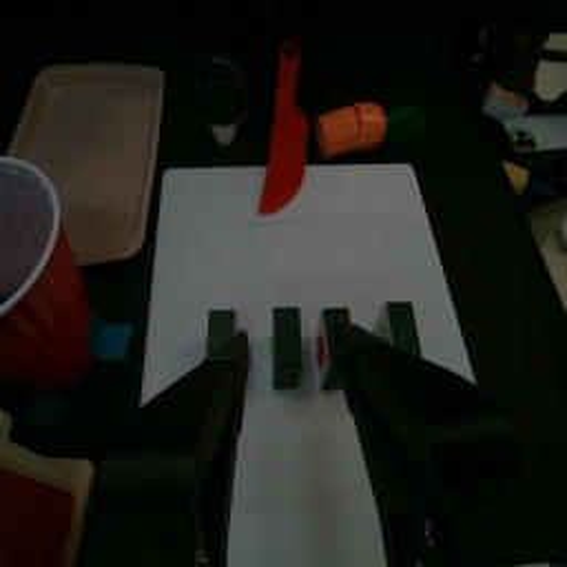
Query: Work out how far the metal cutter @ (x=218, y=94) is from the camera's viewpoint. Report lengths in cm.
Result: Close to 37.6 centimeters.
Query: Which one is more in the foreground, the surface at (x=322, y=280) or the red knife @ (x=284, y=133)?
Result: The surface at (x=322, y=280) is the nearer one.
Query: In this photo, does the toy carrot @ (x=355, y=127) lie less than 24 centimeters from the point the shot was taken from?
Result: nope
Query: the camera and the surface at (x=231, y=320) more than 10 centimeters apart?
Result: yep
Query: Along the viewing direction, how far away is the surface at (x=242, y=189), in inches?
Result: 12.9 inches from the camera.
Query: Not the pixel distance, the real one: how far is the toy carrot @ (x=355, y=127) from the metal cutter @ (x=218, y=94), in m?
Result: I get 0.154 meters.
